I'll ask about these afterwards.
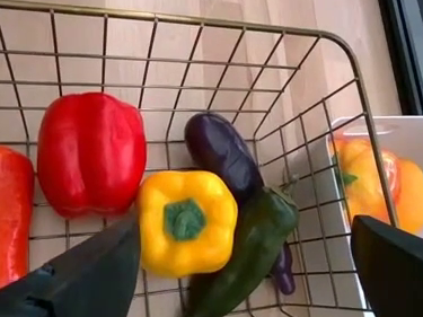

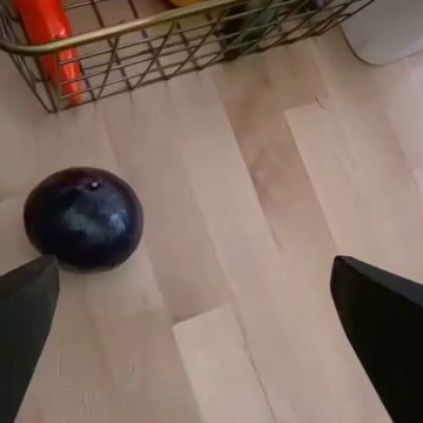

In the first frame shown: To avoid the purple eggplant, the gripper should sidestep left.
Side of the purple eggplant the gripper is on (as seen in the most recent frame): right
